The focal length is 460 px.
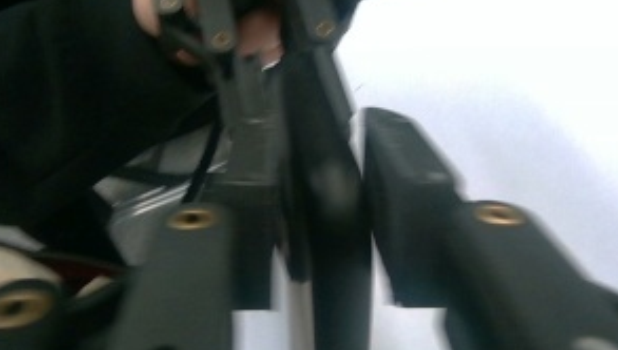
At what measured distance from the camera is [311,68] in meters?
0.13

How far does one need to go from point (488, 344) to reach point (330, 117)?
0.06m

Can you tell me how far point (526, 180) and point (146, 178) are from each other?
50.36 inches

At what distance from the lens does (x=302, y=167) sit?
9.6cm

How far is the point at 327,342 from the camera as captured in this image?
0.10 metres

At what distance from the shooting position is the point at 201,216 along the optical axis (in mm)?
77

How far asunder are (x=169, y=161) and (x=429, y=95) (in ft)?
3.96

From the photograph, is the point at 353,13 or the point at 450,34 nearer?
the point at 353,13

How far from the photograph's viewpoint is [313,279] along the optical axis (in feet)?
0.31

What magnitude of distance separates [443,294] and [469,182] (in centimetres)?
23.2

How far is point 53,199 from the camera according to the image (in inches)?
13.16

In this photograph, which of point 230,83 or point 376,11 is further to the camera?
point 376,11

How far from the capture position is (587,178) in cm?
27.1

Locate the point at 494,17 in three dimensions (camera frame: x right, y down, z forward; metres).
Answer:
(0.160, -0.136, 0.398)

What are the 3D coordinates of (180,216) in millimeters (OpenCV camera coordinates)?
(-22, 7, 77)

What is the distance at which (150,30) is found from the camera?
0.819 feet

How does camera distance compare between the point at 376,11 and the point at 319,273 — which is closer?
the point at 319,273

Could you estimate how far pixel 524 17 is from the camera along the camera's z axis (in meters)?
0.38

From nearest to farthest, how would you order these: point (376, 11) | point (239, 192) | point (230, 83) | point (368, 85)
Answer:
point (239, 192) → point (230, 83) → point (368, 85) → point (376, 11)

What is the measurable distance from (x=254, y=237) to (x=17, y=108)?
288 mm

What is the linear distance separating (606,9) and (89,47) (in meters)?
0.38

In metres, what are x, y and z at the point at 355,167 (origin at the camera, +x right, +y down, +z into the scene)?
(0.010, -0.002, 0.096)

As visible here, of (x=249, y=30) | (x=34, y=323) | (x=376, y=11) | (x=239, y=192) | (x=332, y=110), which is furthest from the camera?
(x=376, y=11)
